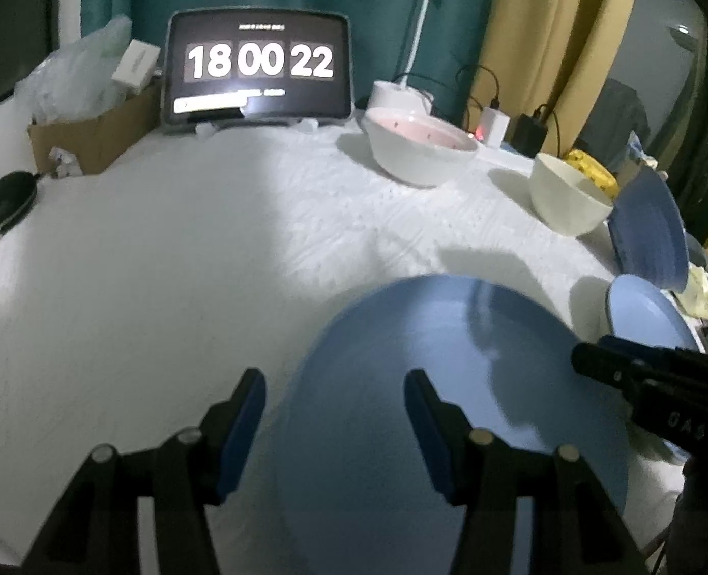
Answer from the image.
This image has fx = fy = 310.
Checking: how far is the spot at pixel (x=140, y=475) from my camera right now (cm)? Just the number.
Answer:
5.6
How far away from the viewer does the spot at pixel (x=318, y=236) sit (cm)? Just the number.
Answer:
21.6
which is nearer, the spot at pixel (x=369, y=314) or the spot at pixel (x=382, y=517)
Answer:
spot at pixel (x=382, y=517)
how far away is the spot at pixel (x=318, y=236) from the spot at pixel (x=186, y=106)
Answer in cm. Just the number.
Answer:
26.2
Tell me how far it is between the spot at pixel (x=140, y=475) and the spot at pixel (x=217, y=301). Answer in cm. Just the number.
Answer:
11.6
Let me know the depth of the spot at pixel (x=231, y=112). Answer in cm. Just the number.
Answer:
31.5
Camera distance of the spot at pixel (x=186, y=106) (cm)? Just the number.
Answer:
28.8
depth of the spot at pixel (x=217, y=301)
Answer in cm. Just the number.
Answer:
16.2
